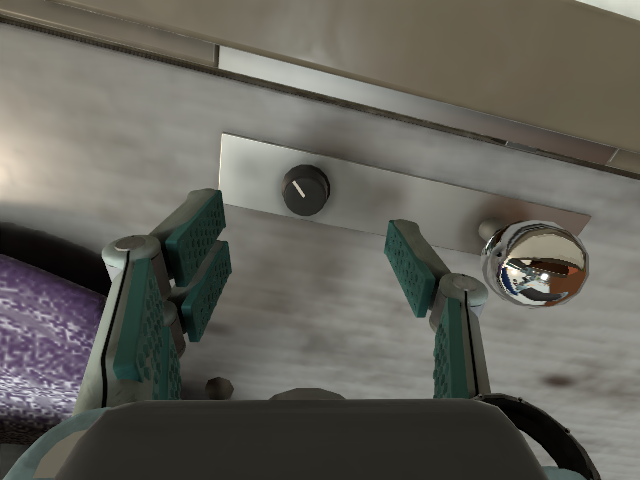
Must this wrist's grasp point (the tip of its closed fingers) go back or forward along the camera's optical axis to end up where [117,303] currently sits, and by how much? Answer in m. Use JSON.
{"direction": "back", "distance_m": 0.067}

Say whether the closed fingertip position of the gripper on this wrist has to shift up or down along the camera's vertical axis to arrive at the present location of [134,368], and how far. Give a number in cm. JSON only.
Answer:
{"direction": "down", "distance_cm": 1.9}

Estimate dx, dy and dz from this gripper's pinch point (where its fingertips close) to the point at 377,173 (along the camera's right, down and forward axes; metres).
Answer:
(0.045, -0.049, 0.069)

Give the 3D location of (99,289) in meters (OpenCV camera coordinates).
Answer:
(-0.187, 0.042, 0.253)

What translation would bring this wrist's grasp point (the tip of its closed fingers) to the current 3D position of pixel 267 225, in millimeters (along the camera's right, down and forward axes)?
(-34, -15, 91)

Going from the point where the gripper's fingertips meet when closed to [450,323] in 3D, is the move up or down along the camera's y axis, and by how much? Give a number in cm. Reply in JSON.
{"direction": "down", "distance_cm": 1.9}

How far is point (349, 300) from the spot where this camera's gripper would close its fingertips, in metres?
0.14

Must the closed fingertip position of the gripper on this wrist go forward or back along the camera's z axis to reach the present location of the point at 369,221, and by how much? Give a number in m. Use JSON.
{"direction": "forward", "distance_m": 0.087}

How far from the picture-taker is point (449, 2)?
136 millimetres

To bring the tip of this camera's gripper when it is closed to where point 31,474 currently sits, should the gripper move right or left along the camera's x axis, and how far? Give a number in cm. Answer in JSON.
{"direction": "left", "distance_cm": 3.0}

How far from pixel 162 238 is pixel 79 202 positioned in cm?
17.3

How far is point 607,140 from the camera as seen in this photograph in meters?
0.17

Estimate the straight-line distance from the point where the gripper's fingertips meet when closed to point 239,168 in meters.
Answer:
0.10

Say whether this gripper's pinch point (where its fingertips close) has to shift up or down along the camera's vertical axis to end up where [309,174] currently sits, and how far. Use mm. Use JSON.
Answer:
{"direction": "up", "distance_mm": 46}

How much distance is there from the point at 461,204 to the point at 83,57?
0.25m

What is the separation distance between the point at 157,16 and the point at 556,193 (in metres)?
0.27

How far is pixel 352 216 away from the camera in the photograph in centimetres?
21.7

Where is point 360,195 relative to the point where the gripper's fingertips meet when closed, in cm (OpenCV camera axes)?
(3.4, -3.6, 7.7)

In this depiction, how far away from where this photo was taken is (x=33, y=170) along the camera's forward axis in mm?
203

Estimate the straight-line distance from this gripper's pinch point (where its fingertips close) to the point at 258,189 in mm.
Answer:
92
